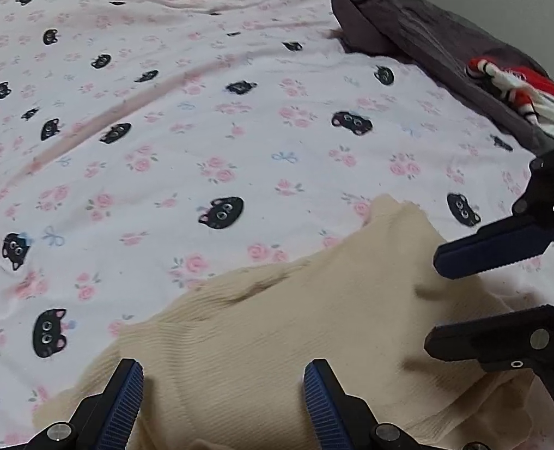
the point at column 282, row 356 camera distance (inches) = 5.5
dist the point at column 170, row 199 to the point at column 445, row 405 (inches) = 8.3
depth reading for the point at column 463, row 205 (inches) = 9.3
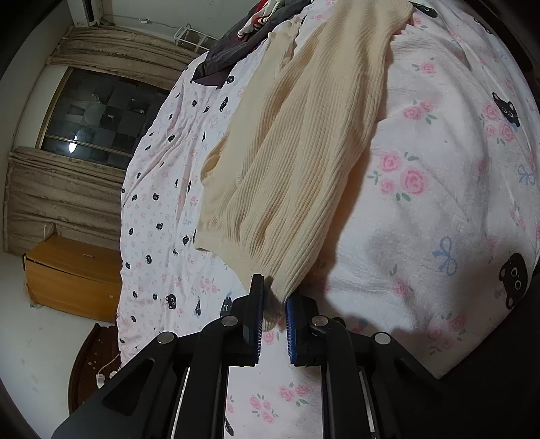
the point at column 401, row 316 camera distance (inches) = 3.0
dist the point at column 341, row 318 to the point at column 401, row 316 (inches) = 1.2
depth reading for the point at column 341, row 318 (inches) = 3.7
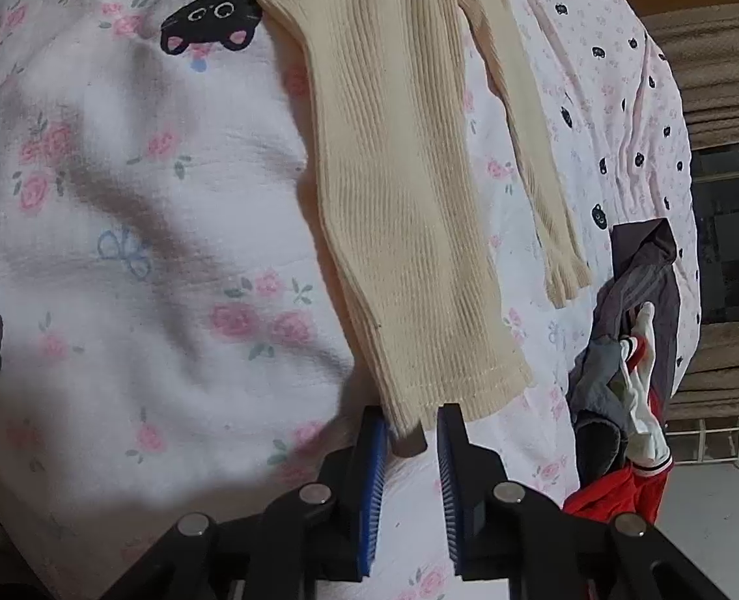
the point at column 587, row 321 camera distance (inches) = 12.7
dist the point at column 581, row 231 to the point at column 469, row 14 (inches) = 10.0
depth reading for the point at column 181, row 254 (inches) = 3.7
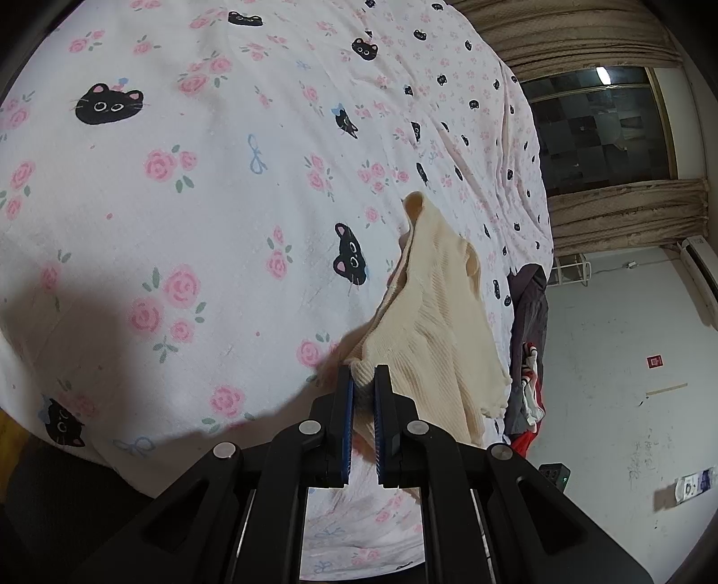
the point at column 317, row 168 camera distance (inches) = 5.3
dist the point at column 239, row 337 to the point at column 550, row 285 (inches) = 97.4
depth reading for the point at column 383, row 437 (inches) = 3.1
